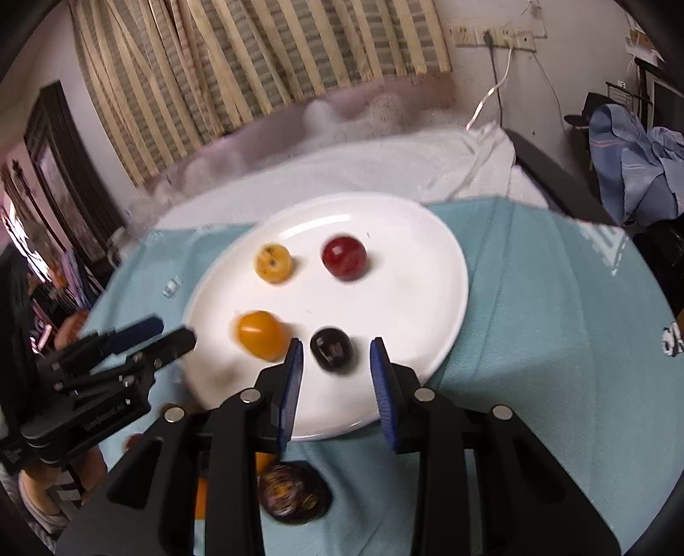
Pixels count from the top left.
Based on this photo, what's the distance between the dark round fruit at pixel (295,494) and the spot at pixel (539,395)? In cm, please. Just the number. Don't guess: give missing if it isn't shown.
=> 15
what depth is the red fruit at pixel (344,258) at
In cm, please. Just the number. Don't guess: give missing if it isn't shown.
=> 22
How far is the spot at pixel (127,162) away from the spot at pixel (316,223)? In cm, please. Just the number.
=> 128
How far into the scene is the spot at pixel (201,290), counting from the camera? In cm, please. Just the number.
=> 26
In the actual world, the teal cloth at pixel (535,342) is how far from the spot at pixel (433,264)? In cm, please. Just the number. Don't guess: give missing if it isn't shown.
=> 10
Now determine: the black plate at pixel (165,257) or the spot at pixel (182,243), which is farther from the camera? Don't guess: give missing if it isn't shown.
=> missing
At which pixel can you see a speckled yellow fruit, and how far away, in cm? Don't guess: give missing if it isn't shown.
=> (272,262), 25 cm
